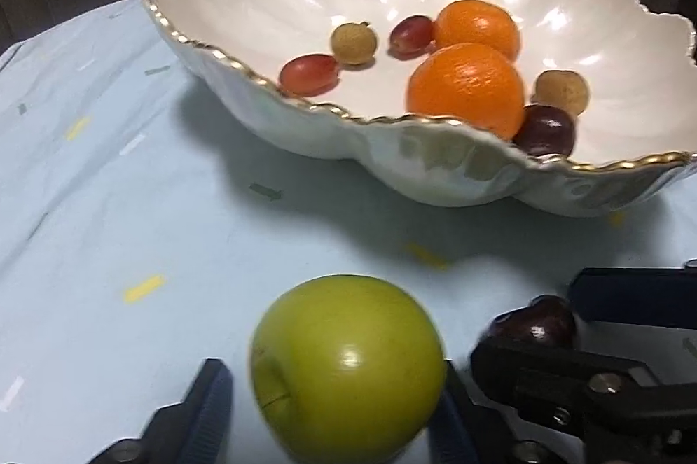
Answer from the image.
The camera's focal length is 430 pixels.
Question: Which should a helper touch first if told to work through the objects from right to left in this photo, the green apple or the dark cherry at (548, 322)?
Answer: The dark cherry

Question: If the green apple and the dark cherry at (548, 322) are sorted by x with reverse=False, which ends up last, the green apple or the dark cherry at (548, 322)?
Answer: The dark cherry

